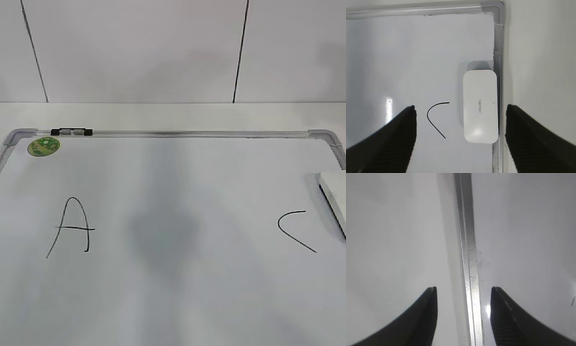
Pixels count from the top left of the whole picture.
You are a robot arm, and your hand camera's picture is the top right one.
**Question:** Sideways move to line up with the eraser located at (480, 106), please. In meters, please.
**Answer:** 0.042 meters to the right, roughly.

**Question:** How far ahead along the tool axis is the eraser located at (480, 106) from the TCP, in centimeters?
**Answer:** 18.6 centimeters or so.

